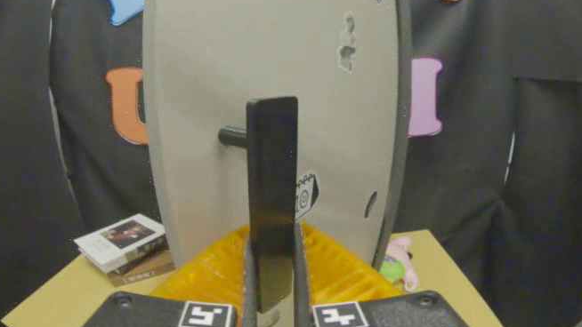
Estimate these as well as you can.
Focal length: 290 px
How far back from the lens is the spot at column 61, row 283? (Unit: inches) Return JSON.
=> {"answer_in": 22.5}
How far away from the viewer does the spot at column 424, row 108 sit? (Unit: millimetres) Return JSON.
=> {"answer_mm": 958}
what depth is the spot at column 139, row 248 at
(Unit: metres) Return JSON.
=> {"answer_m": 0.687}
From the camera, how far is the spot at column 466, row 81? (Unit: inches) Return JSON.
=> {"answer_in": 36.5}
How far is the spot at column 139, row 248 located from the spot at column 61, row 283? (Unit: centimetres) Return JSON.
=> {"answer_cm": 30.4}
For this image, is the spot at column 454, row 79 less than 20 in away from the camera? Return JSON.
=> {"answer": false}
